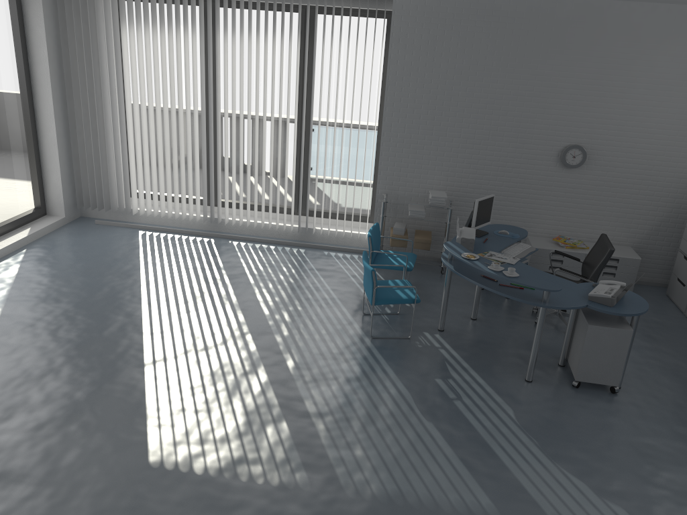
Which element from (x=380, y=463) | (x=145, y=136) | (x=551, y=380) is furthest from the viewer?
(x=145, y=136)

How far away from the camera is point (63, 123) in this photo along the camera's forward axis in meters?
7.78

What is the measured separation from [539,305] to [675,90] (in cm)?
357

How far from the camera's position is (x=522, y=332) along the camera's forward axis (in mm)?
5977

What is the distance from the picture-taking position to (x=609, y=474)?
409 cm

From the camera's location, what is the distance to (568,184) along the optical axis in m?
7.14

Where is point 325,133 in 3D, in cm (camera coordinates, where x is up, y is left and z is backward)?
(165, 25, -793)

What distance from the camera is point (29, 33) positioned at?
7240 millimetres

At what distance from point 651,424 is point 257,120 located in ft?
17.9

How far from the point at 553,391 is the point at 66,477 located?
3.73 meters

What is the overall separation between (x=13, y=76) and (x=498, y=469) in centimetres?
700

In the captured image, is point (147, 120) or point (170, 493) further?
point (147, 120)

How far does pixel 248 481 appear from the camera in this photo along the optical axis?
3804 mm

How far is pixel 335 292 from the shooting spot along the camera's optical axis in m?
6.60

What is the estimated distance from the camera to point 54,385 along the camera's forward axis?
462 cm

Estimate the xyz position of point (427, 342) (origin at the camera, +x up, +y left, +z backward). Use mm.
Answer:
(-808, -795, -5665)

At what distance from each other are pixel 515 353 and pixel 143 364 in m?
3.34

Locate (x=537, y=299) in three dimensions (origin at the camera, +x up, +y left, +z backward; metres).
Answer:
(-0.35, -1.60, -4.90)

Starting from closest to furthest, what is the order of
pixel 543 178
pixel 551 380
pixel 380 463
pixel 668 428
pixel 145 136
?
pixel 380 463, pixel 668 428, pixel 551 380, pixel 543 178, pixel 145 136

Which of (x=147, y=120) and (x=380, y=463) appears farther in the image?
(x=147, y=120)

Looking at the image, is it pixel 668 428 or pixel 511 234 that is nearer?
pixel 668 428

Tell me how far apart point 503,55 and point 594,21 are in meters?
1.00

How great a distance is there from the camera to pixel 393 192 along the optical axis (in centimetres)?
747
